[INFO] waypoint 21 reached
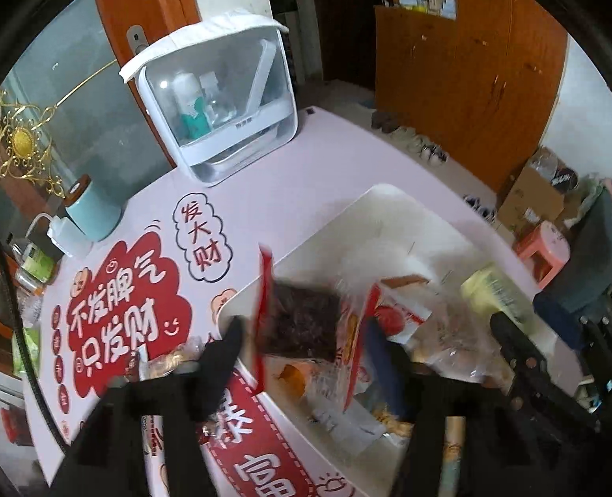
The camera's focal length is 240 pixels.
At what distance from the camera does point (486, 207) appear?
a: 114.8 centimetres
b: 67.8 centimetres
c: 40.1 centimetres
a

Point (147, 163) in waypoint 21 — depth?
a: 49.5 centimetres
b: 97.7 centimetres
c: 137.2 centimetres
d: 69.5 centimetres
a

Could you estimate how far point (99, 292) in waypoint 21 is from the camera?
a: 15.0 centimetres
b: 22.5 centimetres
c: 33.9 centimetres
c

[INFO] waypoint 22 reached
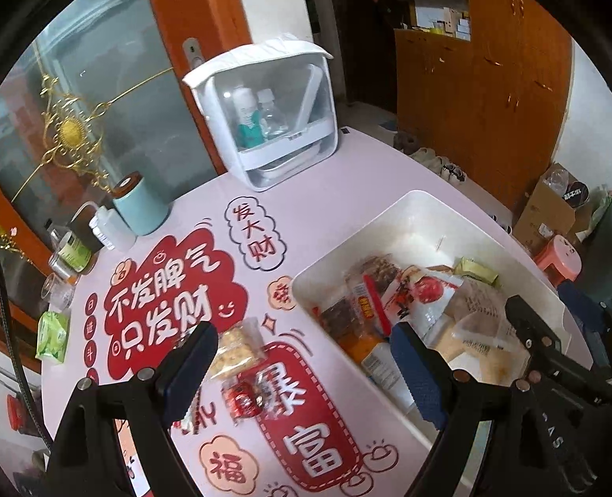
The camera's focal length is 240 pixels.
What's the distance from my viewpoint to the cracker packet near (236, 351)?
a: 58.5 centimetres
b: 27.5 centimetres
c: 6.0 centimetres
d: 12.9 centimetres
b

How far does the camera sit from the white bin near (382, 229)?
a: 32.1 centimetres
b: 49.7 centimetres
a

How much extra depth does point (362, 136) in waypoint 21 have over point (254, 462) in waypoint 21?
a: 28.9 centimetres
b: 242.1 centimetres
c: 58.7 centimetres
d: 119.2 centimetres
a

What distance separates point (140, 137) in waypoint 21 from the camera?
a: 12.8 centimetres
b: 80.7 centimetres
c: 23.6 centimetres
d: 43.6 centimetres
d

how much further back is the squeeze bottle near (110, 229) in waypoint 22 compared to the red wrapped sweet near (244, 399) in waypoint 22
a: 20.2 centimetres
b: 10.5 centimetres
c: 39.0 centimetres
a

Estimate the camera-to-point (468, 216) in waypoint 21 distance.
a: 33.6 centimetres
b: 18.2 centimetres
a

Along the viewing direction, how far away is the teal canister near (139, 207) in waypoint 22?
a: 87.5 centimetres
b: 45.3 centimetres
b

